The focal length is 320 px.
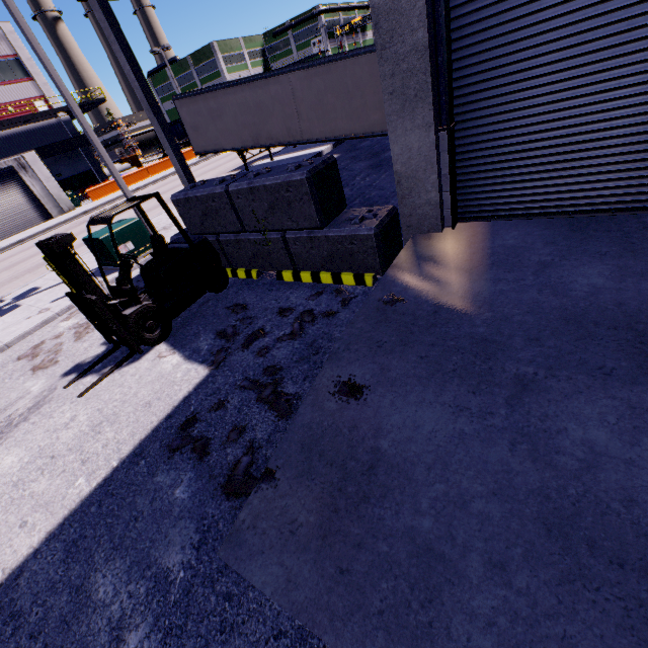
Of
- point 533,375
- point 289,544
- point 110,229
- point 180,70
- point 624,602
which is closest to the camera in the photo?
point 624,602

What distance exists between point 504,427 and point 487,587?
1128 mm

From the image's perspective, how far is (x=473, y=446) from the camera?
8.82 ft

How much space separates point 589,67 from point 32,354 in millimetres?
10807

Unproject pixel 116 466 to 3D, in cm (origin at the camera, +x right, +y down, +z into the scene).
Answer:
(-252, 173, 394)

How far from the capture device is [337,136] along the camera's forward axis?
1384 cm

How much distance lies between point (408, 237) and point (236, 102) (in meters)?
14.1

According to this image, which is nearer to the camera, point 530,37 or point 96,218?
point 530,37

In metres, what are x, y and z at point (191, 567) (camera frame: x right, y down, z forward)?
(-1.14, 2.10, 2.79)

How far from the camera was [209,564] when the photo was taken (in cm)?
278

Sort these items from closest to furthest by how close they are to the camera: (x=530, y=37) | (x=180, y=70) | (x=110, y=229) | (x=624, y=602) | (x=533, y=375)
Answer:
(x=624, y=602), (x=533, y=375), (x=530, y=37), (x=110, y=229), (x=180, y=70)

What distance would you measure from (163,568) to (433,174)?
230 inches

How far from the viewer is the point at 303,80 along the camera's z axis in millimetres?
13109

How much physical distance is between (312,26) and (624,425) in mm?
91742

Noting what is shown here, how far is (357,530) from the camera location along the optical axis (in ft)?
8.43

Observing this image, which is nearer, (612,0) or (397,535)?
(397,535)

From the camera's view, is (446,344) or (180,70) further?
(180,70)

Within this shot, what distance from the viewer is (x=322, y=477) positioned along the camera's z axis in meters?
2.95

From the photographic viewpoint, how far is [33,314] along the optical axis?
897 centimetres

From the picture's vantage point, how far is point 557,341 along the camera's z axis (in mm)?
3105

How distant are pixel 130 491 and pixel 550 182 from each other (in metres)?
6.72

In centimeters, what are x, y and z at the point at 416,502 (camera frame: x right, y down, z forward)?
(73, 141, 255)

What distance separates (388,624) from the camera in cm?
214
